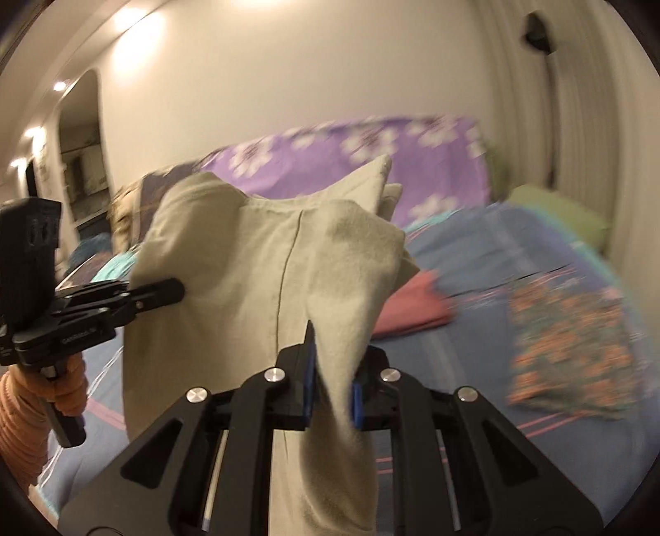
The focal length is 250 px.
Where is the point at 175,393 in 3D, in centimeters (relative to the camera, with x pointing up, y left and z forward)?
(-9.9, 11.6, 14.5)

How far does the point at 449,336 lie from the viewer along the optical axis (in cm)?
33.4

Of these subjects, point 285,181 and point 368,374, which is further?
point 285,181

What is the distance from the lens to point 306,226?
0.570 feet

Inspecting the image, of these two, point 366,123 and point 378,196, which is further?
point 366,123

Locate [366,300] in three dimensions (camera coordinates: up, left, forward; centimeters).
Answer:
(-1.5, -1.4, 9.5)

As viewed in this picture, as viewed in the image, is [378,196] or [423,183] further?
[423,183]

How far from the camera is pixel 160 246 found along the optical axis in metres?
0.165

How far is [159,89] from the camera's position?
3.649ft

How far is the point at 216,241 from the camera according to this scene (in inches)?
7.46

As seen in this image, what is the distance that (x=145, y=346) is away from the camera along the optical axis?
145mm

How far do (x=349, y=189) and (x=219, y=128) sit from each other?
4.608 feet

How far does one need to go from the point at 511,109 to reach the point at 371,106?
29.97 inches

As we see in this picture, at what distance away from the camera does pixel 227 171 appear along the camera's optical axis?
1192 millimetres

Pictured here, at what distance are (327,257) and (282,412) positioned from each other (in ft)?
0.217

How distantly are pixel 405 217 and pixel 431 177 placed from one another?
229 millimetres

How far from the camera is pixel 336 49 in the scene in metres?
1.002

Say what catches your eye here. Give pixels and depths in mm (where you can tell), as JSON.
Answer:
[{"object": "blue sheet", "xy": [474, 264], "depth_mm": 550}, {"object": "pink garment", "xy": [412, 305], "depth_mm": 394}, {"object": "orange-flowered cloth", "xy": [573, 342]}]
